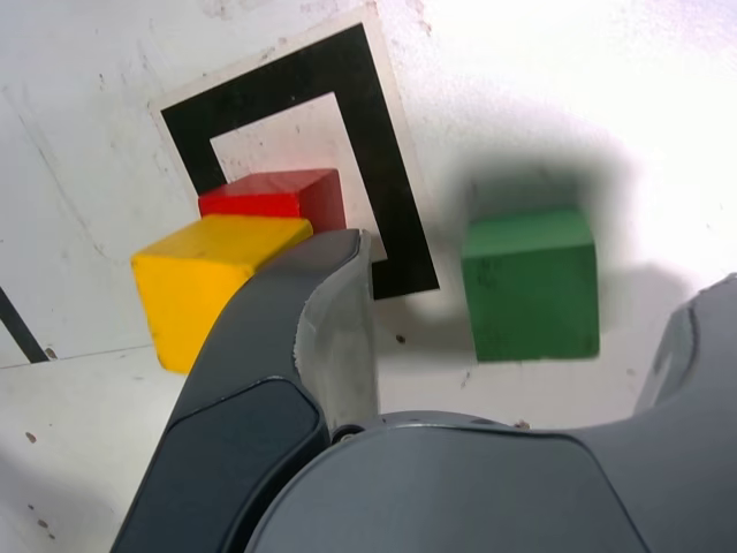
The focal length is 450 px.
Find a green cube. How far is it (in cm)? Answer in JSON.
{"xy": [531, 281], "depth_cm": 13.8}
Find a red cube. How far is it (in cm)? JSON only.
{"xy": [281, 198], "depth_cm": 15.2}
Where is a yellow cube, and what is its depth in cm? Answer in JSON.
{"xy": [209, 277], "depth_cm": 12.3}
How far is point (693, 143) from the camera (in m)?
0.145
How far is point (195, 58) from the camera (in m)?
0.181
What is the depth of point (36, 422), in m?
0.333
